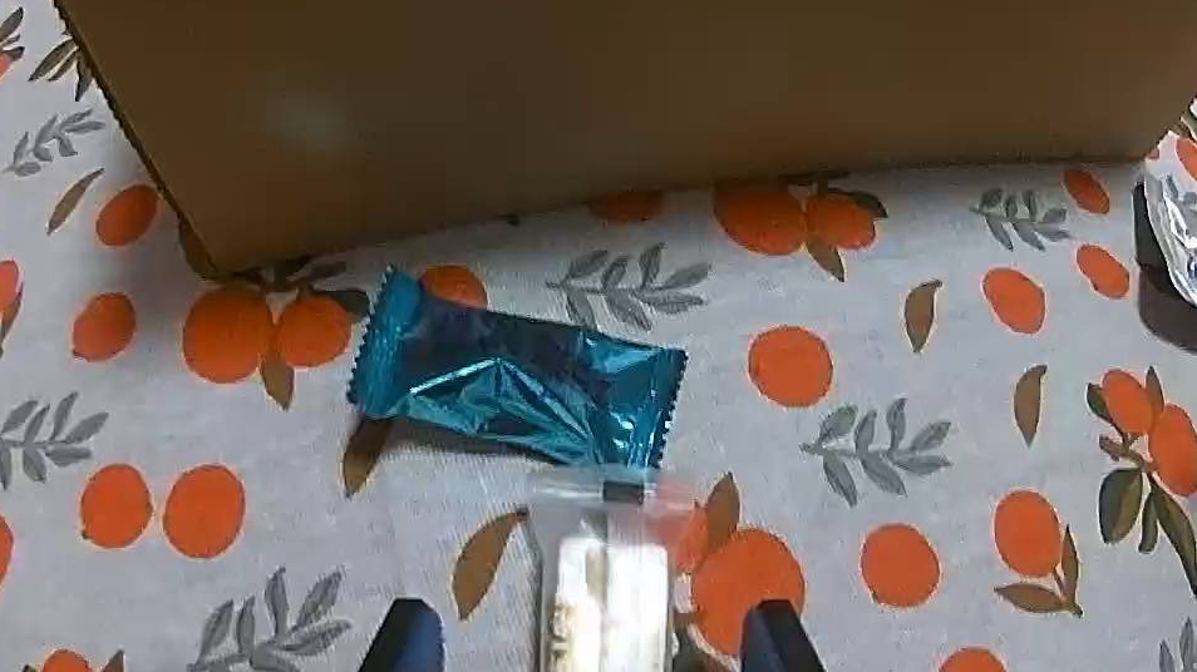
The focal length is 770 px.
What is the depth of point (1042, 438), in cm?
17.4
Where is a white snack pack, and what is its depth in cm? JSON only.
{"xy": [604, 527], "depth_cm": 14.8}
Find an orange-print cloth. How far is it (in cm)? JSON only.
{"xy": [67, 480], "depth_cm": 15.3}
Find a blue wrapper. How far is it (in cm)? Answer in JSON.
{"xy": [576, 396], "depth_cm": 15.5}
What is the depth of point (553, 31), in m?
0.130
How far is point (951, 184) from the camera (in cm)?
20.4
